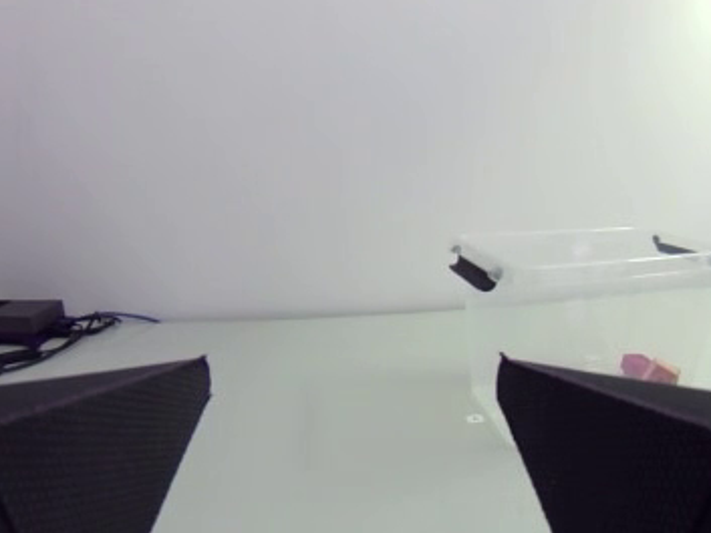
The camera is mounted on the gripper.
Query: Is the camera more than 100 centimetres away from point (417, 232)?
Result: no
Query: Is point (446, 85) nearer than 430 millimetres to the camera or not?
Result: no
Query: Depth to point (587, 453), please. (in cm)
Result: roughly 6.9 centimetres
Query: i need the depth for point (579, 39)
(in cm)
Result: roughly 72.0 centimetres
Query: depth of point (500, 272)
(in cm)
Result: roughly 34.8 centimetres
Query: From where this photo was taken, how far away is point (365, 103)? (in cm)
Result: roughly 73.3 centimetres
